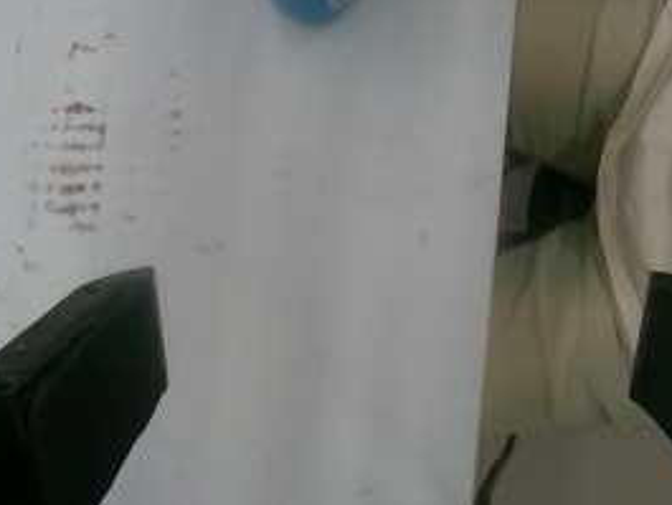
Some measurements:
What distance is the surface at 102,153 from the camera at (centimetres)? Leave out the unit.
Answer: 31
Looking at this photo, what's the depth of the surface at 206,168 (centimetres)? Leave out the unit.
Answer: 31
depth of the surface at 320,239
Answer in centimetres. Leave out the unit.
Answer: 31
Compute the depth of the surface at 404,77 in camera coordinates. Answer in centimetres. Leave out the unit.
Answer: 31
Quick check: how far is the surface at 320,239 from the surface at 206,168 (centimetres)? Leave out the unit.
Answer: 8
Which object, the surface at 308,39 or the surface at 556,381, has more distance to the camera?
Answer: surface at 556,381
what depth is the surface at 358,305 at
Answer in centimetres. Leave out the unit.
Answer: 31
